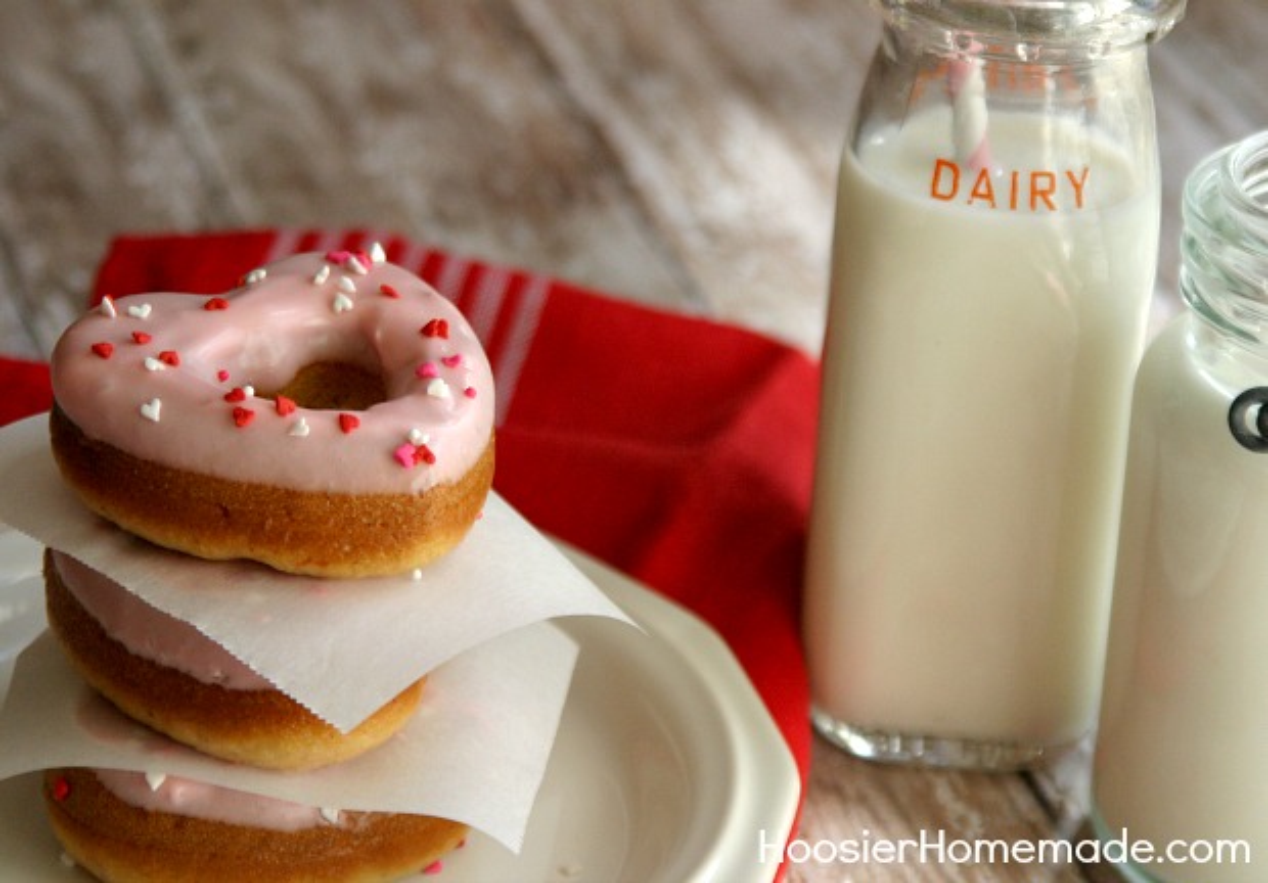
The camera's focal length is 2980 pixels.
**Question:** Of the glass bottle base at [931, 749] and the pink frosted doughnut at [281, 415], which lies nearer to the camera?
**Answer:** the pink frosted doughnut

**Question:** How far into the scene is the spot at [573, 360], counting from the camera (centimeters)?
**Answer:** 68.4 cm

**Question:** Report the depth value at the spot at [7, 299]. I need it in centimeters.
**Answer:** 72.4 cm

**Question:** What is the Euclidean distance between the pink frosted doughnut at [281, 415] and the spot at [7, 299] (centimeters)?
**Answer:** 25.0 cm

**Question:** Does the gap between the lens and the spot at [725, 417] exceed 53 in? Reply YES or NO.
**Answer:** NO

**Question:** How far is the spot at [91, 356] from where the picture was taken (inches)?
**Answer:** 19.7 in

